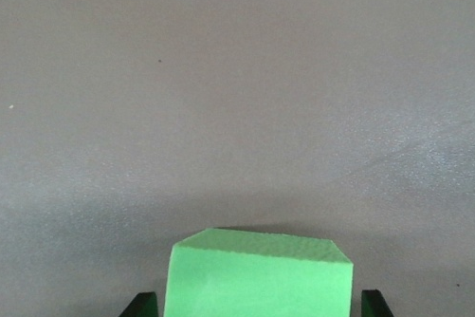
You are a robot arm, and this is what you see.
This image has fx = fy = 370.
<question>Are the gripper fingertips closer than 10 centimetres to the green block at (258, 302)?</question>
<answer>Yes</answer>
